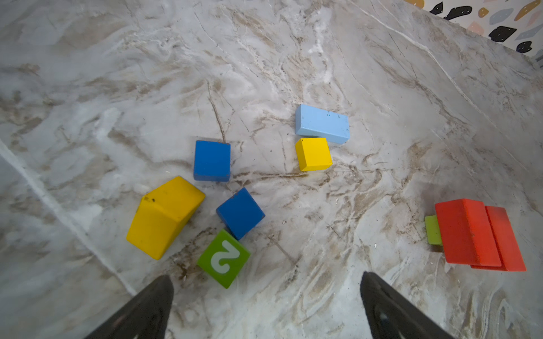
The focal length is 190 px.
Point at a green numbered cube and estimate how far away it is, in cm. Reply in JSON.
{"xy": [223, 259], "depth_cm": 14.5}
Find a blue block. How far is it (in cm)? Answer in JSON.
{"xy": [319, 123], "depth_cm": 21.1}
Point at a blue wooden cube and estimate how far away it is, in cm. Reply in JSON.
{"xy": [212, 158], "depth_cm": 16.5}
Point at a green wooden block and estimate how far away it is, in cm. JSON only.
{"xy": [430, 220], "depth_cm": 22.5}
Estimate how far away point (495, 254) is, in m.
0.184
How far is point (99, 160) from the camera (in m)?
0.154
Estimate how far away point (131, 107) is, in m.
0.173
